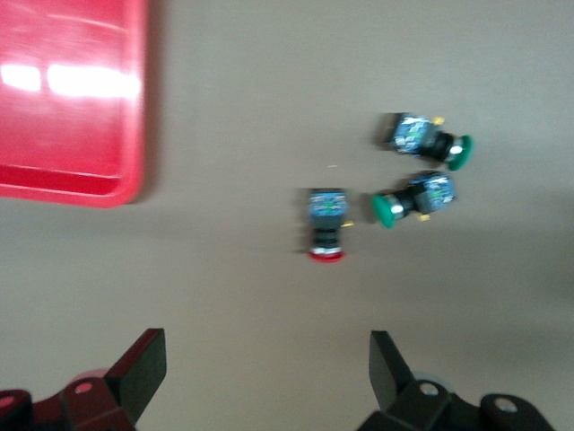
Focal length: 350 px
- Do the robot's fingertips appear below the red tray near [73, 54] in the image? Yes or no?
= yes
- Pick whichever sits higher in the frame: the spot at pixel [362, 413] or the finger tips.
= the finger tips
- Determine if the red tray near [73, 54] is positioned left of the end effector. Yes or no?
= yes
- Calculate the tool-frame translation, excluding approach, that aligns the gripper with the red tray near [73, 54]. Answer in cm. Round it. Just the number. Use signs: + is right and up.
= [-19, 20]
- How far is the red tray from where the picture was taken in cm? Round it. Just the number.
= 32
